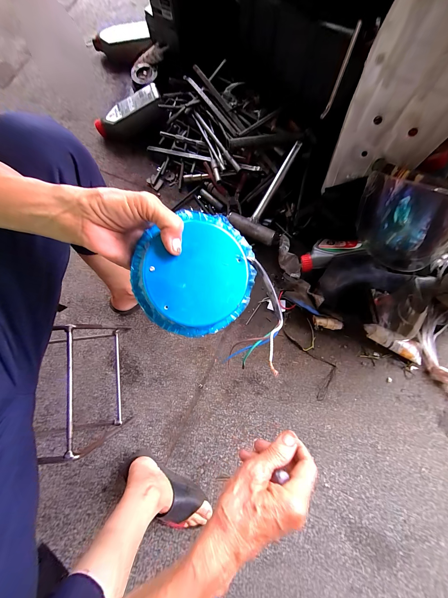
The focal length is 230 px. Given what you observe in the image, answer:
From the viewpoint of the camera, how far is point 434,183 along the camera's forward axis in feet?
1.473

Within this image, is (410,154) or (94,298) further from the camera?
(94,298)

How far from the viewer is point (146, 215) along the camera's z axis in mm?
210

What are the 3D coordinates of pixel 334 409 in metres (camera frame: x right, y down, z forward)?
(0.291, 0.292, 0.602)

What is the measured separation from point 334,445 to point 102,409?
0.614 metres

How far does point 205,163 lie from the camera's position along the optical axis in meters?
0.688

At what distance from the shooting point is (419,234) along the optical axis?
0.556 metres

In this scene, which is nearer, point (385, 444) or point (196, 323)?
point (196, 323)

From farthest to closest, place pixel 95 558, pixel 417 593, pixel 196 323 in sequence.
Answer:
pixel 417 593 → pixel 95 558 → pixel 196 323

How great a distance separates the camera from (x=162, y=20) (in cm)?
63.1

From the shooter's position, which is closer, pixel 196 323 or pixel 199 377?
pixel 196 323

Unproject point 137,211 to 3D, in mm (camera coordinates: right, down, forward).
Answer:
(-79, -80, 208)

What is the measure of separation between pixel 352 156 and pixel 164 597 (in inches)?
31.80

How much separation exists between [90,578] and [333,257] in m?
0.724

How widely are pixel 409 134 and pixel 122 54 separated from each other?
93.3cm

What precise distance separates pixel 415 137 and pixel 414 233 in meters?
0.206

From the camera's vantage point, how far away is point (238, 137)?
63.7cm

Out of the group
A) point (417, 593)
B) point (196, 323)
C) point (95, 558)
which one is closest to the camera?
point (196, 323)

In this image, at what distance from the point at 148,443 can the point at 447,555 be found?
752mm

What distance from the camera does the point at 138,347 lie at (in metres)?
0.637

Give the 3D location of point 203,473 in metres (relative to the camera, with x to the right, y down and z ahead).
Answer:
(-0.053, 0.441, 0.576)

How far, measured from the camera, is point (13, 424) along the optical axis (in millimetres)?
346

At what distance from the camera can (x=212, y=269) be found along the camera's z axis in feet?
0.791
